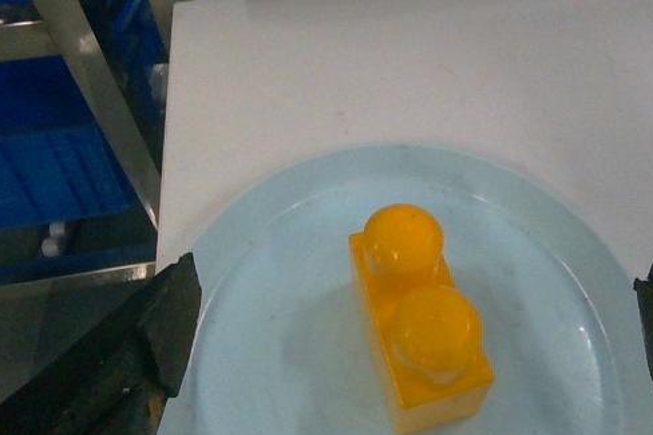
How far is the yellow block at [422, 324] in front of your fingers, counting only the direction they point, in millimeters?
~32 millimeters
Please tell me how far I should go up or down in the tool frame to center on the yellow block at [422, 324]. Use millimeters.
down 45 millimeters
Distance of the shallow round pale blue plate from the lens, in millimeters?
~192 millimeters
